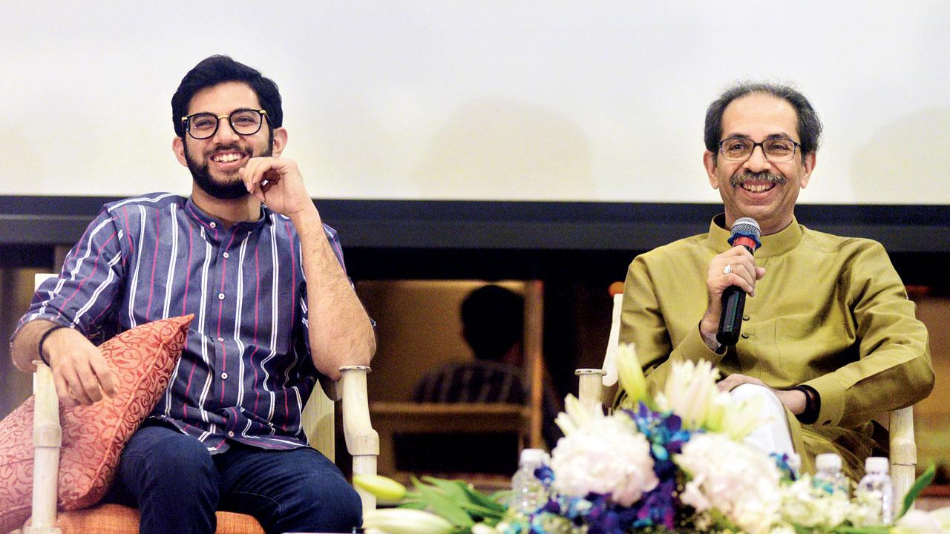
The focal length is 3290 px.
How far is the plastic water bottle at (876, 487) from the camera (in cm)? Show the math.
Endpoints: (879, 457), (884, 523)
Real size ≈ 9.5 cm
Apparent size = sqrt((884 - 879)^2 + (523 - 457)^2) = 66 px
Distance = focal length * real size / apparent size = 3290 * 9.5 / 66 = 473.6 cm
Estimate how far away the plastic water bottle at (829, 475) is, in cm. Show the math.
Endpoints: (831, 453), (831, 491)
Real size ≈ 5.3 cm
Apparent size = 491 - 453 = 38 px
Distance = focal length * real size / apparent size = 3290 * 5.3 / 38 = 458.9 cm
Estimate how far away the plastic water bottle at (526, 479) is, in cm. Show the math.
Endpoints: (532, 448), (526, 513)
Real size ≈ 9.1 cm
Apparent size = sqrt((532 - 526)^2 + (513 - 448)^2) = 65 px
Distance = focal length * real size / apparent size = 3290 * 9.1 / 65 = 460.6 cm
